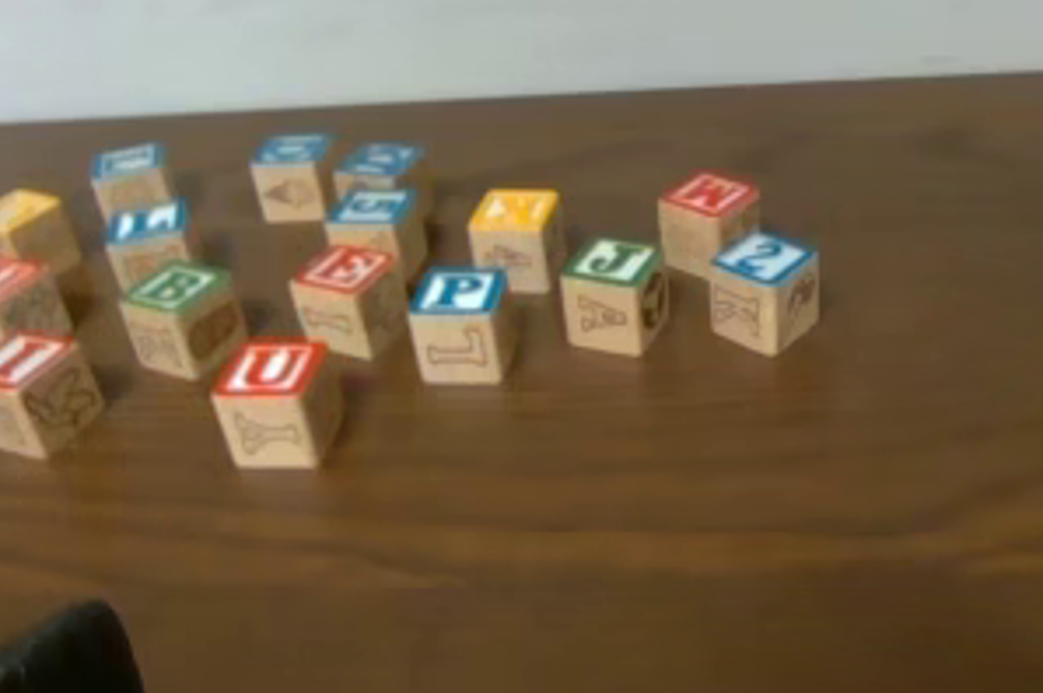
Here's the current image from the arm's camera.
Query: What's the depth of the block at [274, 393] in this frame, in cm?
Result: Approximately 36.0 cm
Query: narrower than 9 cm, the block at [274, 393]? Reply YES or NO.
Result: YES
